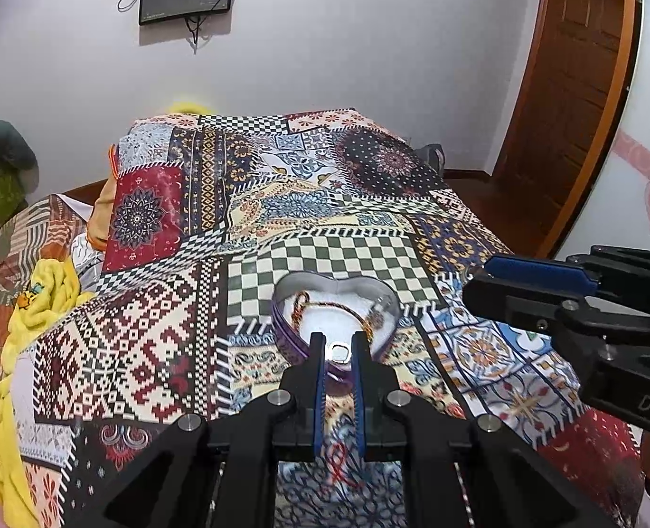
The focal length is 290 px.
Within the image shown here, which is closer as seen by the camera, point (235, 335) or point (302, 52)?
point (235, 335)

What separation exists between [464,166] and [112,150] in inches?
83.58

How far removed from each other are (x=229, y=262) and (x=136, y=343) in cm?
11.8

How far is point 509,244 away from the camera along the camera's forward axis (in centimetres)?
147.0

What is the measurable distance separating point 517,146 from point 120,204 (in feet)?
7.162

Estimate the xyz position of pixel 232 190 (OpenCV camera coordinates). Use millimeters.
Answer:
(-167, -133, 497)

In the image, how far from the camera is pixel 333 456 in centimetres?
15.3

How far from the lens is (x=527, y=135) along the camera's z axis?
1476 mm

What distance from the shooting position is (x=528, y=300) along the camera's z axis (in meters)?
0.091

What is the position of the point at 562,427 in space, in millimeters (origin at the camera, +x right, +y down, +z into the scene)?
(178, 124, 138)

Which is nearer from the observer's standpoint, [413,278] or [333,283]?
[333,283]

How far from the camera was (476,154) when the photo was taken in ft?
6.074

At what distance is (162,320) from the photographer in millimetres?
220

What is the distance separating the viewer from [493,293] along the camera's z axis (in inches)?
4.04

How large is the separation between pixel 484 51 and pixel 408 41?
1.898 feet

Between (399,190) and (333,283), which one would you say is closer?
(333,283)

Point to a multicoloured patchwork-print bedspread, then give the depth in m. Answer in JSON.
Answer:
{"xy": [160, 323], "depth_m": 0.217}

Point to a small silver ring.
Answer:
[339,353]

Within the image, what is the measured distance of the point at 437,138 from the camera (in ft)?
5.453
